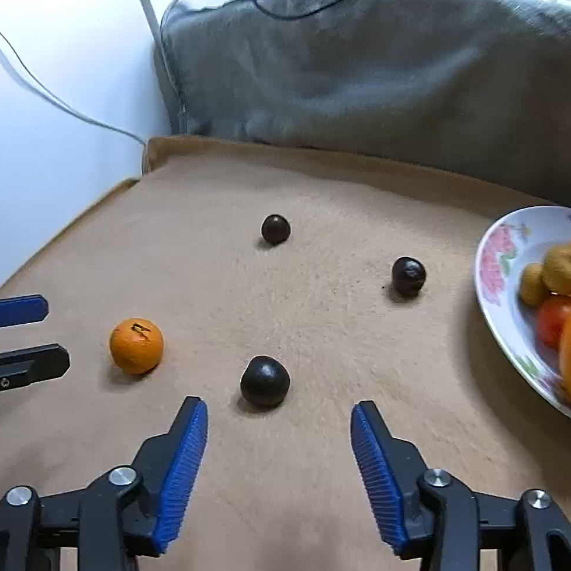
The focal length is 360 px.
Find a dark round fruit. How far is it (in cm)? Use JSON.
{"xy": [265, 384], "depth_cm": 18.6}
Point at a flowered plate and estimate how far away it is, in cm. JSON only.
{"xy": [518, 241], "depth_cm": 20.0}
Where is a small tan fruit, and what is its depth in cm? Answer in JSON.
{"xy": [563, 275], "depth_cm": 14.6}
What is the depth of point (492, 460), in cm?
14.1
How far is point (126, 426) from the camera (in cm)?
20.2
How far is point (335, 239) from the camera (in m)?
0.27
